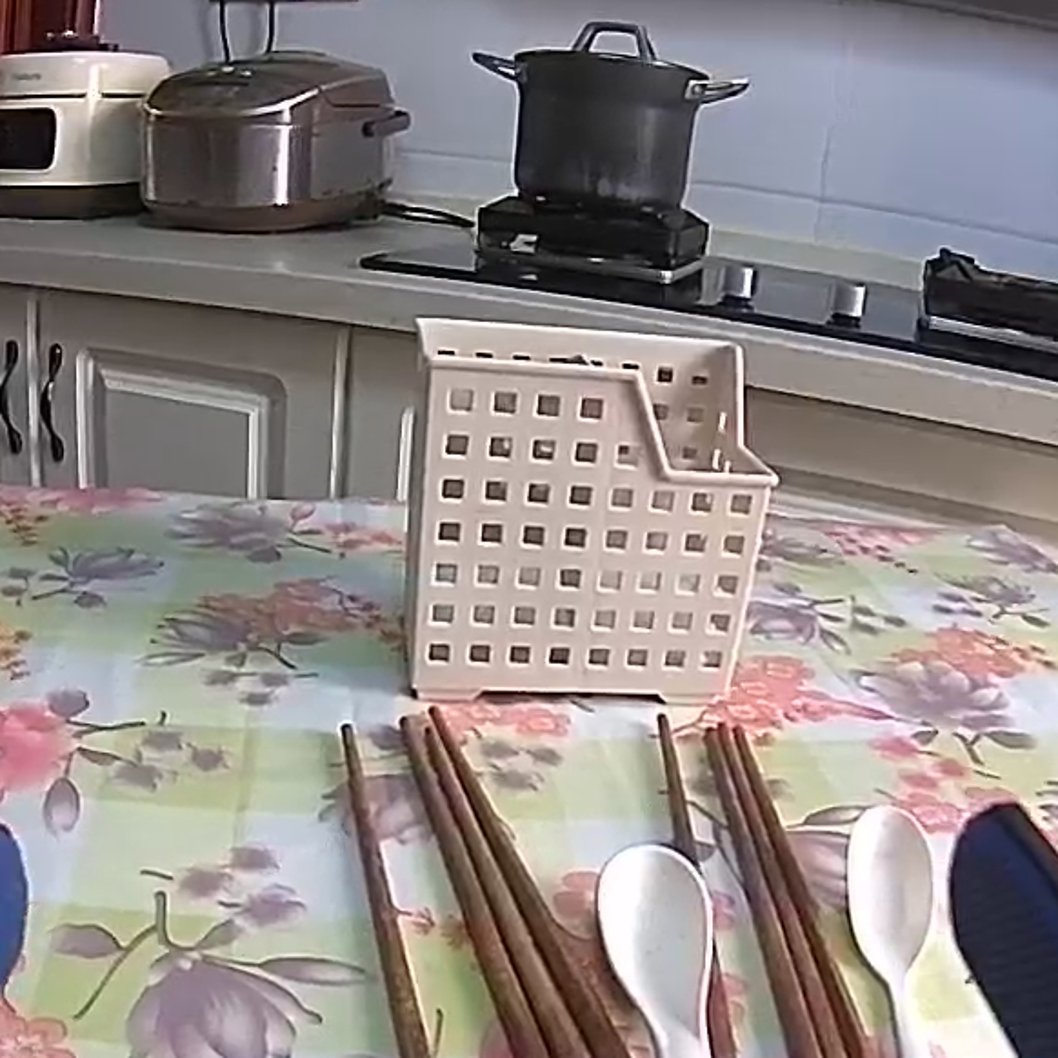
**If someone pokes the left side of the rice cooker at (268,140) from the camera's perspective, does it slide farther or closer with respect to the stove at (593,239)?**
Closer.

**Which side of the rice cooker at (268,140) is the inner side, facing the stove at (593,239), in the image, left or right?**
Right.

